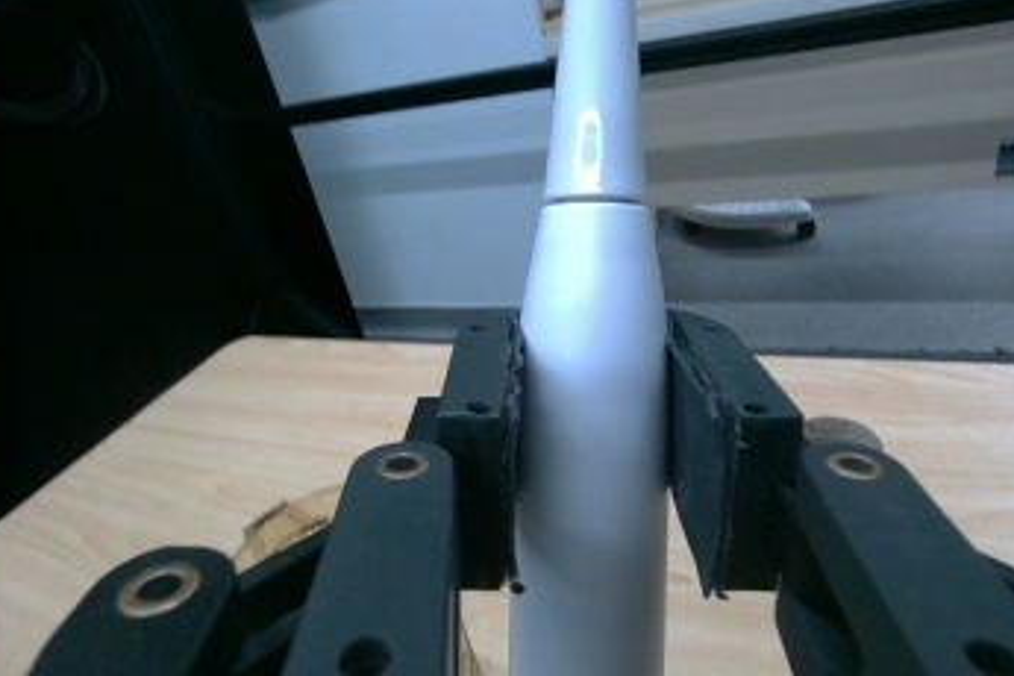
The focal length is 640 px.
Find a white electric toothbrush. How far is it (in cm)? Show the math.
Position in the image: (592, 515)
Endpoints: (521, 321), (665, 326)
Span in the image = sqrt((665 - 521)^2 + (326 - 321)^2) = 144 px
Actual span: about 2.2 cm
Distance = focal length * actual span / span in the image = 640 * 2.2 / 144 = 9.8 cm
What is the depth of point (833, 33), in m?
0.879
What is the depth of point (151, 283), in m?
1.362
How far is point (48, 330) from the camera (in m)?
1.195
